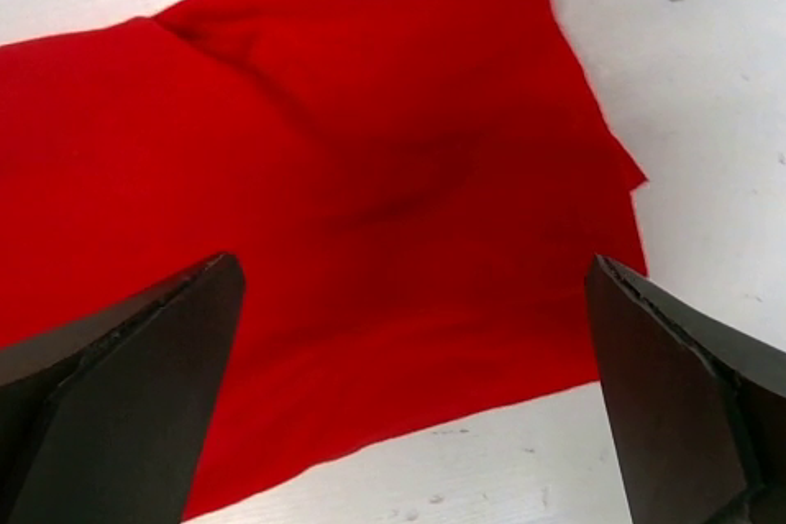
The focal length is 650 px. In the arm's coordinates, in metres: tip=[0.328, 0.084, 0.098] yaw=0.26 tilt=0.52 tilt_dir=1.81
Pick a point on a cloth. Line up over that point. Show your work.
Cloth: at (368, 122)
Where the gripper would land: (420, 159)
Gap right in the image ≈ -0.018 m
Gap up in the image ≈ 0.014 m
Image right, in the arm's axes = (cos(yaw), sin(yaw)) = (cos(0.26), sin(0.26)) = (0.966, 0.257)
Image up, in the arm's axes = (-sin(yaw), cos(yaw)) = (-0.257, 0.966)
Move = gap right × image right + gap up × image up = -0.018 × (0.966, 0.257) + 0.014 × (-0.257, 0.966) = (-0.021, 0.009) m
Goal = tip + move = (0.328, 0.084) + (-0.021, 0.009) = (0.307, 0.093) m
Distance to move = √((-0.021)² + 0.009²) = 0.023 m
Lined up before moving (within 0.02 m)? 0.023 ≥ 0.02, so no
